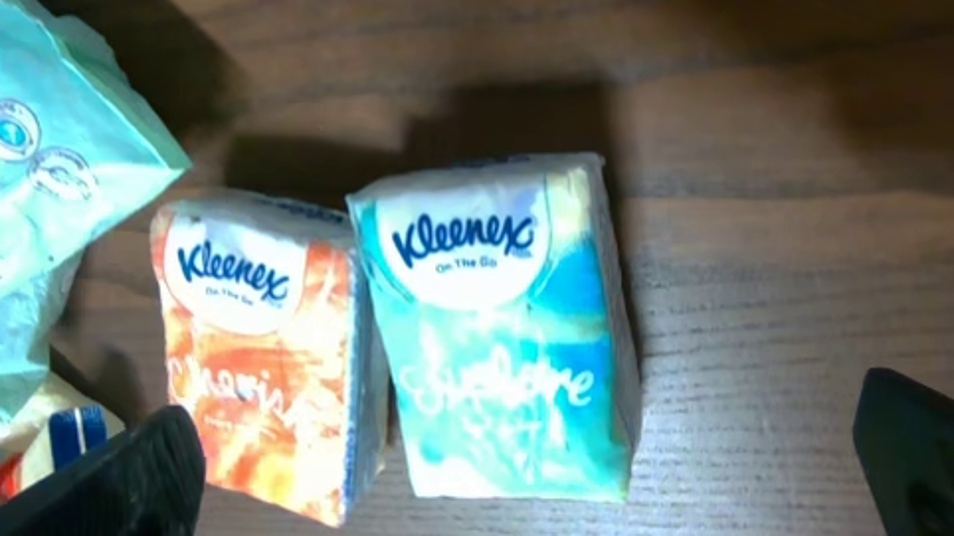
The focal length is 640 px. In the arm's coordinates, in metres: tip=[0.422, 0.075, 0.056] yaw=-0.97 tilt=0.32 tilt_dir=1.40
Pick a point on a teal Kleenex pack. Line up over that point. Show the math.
Teal Kleenex pack: at (505, 331)
Where the gripper would land: (548, 350)
Offset right in the image ≈ -0.009 m
Offset up in the image ≈ 0.003 m
Image right, in the arm's axes = (cos(yaw), sin(yaw)) = (cos(-0.97), sin(-0.97)) = (0.565, -0.825)
Image up, in the arm's axes = (-sin(yaw), cos(yaw)) = (0.825, 0.565)
Move = offset right × image right + offset up × image up = -0.009 × (0.565, -0.825) + 0.003 × (0.825, 0.565) = (-0.003, 0.009) m
Goal = tip + move = (0.422, 0.075) + (-0.003, 0.009) = (0.419, 0.084) m
Distance to move = √((-0.003)² + 0.009²) = 0.009 m
Lined up before the move (within 0.02 m)? 0.009 < 0.02, so yes
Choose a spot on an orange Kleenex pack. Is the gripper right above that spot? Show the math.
Orange Kleenex pack: at (258, 349)
Where the gripper would land: (548, 350)
Offset right in the image ≈ -0.066 m
Offset up in the image ≈ -0.008 m
Image right, in the arm's axes = (cos(yaw), sin(yaw)) = (cos(-0.97), sin(-0.97)) = (0.565, -0.825)
Image up, in the arm's axes = (-sin(yaw), cos(yaw)) = (0.825, 0.565)
Move = offset right × image right + offset up × image up = -0.066 × (0.565, -0.825) + (-0.008) × (0.825, 0.565) = (-0.044, 0.050) m
Goal = tip + move = (0.422, 0.075) + (-0.044, 0.050) = (0.378, 0.125) m
Distance to move = √((-0.044)² + 0.050²) = 0.067 m
Lined up (within 0.02 m)? 0.067 ≥ 0.02, so no
